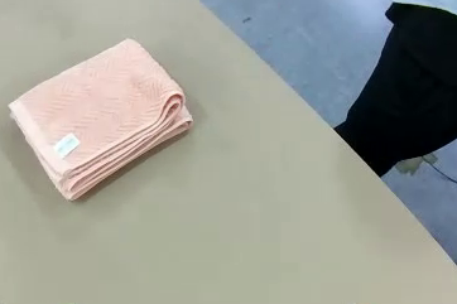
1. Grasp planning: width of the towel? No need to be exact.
240 millimeters
